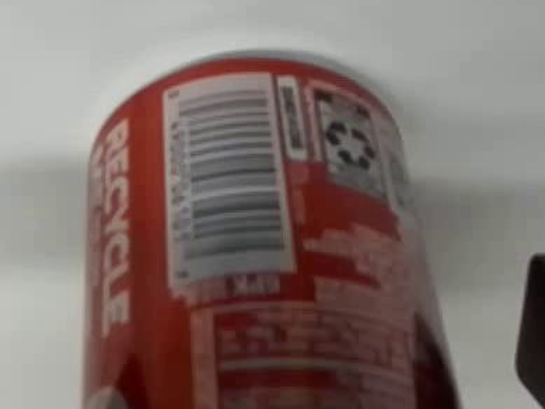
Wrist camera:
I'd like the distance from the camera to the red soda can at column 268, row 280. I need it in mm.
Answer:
146
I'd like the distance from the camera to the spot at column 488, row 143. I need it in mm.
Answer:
198
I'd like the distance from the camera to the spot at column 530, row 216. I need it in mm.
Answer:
216
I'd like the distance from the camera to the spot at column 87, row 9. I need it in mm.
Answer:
164
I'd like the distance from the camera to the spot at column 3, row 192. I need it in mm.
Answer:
197
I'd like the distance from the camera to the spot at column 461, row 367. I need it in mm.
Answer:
259
